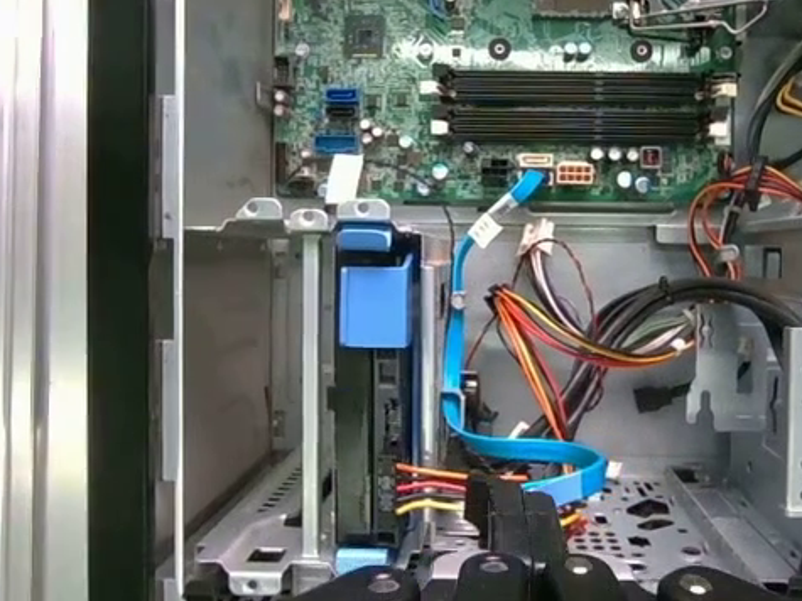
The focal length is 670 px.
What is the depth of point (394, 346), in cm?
21.7
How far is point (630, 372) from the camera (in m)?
0.37
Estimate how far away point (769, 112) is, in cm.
33.9
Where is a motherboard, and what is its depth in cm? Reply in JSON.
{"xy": [497, 12], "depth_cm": 35.2}
